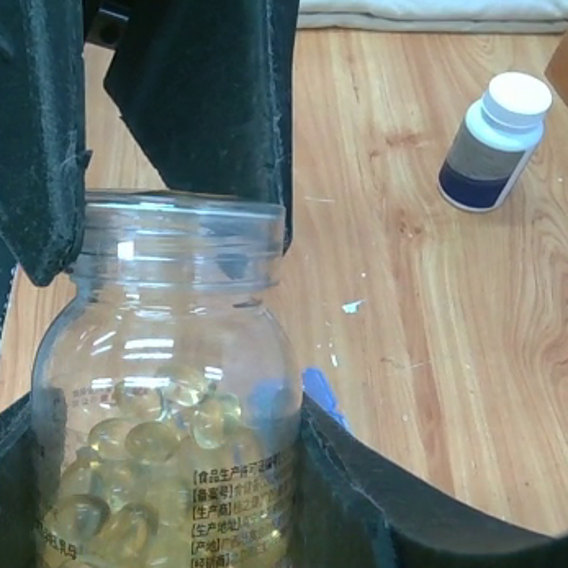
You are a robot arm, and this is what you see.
the white cap at (x=516, y=100) est. width = 4 centimetres
depth of the white cap at (x=516, y=100) = 39 centimetres
estimated depth of the bottle at (x=166, y=392) = 10 centimetres
